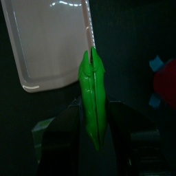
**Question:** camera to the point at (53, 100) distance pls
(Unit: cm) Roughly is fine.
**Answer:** 22

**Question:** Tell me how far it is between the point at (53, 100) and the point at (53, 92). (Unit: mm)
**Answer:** 13

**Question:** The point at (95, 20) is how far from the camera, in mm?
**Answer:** 207

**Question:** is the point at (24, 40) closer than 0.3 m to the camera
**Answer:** yep

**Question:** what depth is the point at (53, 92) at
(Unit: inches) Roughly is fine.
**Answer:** 9

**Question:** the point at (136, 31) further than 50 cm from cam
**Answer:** nope

